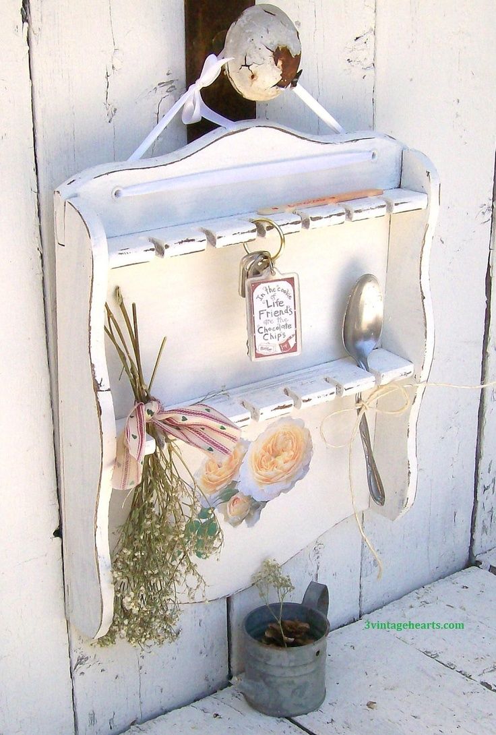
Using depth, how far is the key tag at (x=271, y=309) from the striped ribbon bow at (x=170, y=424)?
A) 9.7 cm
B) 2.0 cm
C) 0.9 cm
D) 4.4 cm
A
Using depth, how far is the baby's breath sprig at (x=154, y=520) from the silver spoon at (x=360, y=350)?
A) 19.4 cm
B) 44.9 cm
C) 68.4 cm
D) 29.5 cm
A
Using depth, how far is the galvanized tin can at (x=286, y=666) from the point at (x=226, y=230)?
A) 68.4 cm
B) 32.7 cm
B
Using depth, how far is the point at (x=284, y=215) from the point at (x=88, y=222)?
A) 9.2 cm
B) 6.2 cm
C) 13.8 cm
C
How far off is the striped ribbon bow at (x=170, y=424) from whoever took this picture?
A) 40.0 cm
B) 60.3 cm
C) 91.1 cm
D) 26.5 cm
C
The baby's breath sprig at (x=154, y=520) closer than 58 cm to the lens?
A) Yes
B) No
B
